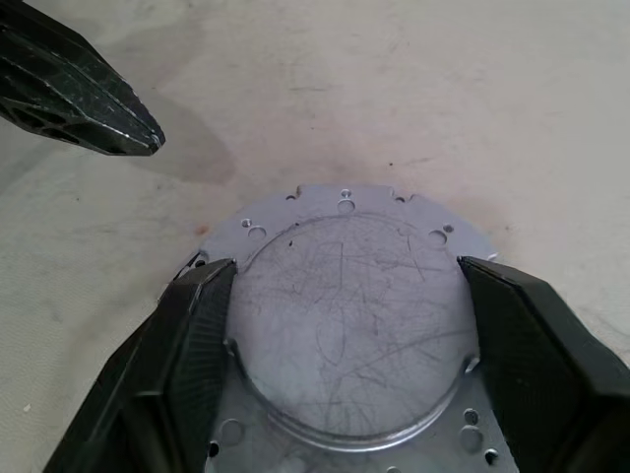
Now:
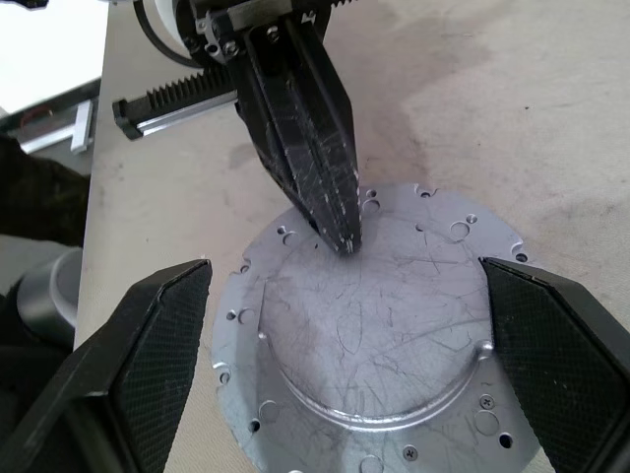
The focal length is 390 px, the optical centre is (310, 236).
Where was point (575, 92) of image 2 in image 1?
[428, 146]
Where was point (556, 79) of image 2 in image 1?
[409, 134]
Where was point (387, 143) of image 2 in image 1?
hidden
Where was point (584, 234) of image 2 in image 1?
hidden
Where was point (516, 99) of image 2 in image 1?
[379, 155]
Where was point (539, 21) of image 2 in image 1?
[380, 77]
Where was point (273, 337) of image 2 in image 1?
moved
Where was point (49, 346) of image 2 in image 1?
out of view
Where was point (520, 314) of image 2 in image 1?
on the gripper
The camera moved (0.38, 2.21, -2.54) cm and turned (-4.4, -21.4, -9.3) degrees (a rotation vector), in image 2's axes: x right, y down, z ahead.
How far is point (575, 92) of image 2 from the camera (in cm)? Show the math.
In image 1: (428, 146)
Lens distortion: small
Without the rotation = (428, 146) rotated by (4.4, 21.4, 9.3) degrees = (643, 128)
Disparity in x = 643 - 575 = 68 px
Pixels from centre = 643 - 310 = 333 px
Depth = (focal length * move right - pixels from centre * move ahead) / disparity = (390 * 0.38 - 333 * (-2.54)) / 68 = (148.2 - (-845.82)) / 68 = 994.02 / 68 = 14.6 cm
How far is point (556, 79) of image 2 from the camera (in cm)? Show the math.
In image 1: (409, 134)
Lens distortion: small
Without the rotation = (409, 134) rotated by (4.4, 21.4, 9.3) degrees = (618, 112)
Disparity in x = 618 - 556 = 62 px
Pixels from centre = 618 - 310 = 308 px
Depth = (focal length * move right - pixels from centre * move ahead) / disparity = (390 * 0.38 - 308 * (-2.54)) / 62 = (148.2 - (-782.32)) / 62 = 930.52 / 62 = 15.0 cm
